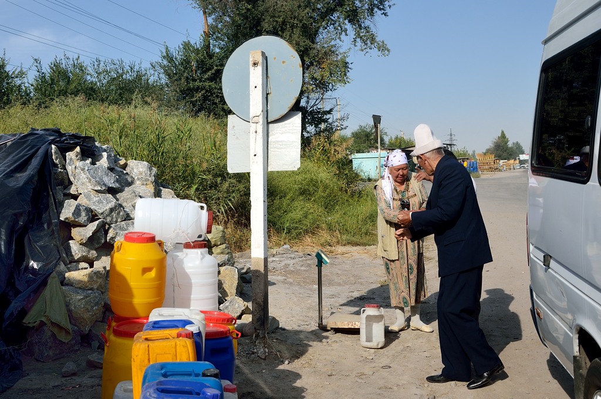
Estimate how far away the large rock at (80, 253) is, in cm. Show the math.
Edge pixels: (63, 246), (93, 261)
Actual size ≈ 36.3 cm
Size in pixels = √((93 - 63)² + (261 - 246)²) = 34 px
Focal length ≈ 540 px
Depth = focal length × actual size / size in pixels = 540 × 36.3 / 34 = 576.5 cm
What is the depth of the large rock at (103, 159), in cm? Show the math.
Edge pixels: (94, 157), (114, 165)
Actual size ≈ 30.1 cm
Size in pixels = √((114 - 94)² + (165 - 157)²) = 22 px
Depth = focal length × actual size / size in pixels = 540 × 30.1 / 22 = 738.8 cm
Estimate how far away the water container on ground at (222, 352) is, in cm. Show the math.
Edge pixels: (227, 326), (221, 378)
Actual size ≈ 35.3 cm
Size in pixels = √((227 - 221)² + (378 - 326)²) = 52 px
Depth = focal length × actual size / size in pixels = 540 × 35.3 / 52 = 366.6 cm
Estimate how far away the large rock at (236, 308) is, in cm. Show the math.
Edge pixels: (224, 302), (250, 314)
Actual size ≈ 33.4 cm
Size in pixels = √((250 - 224)² + (314 - 302)²) = 29 px
Depth = focal length × actual size / size in pixels = 540 × 33.4 / 29 = 621.9 cm
